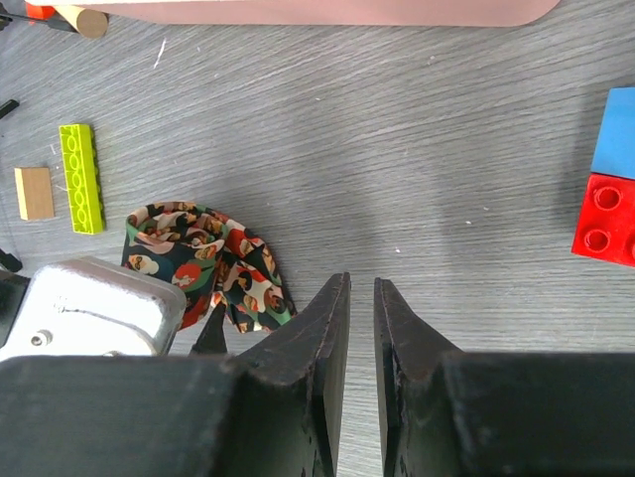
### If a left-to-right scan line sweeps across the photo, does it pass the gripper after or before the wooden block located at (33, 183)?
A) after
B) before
A

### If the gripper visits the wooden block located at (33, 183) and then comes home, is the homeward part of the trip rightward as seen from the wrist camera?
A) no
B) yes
B

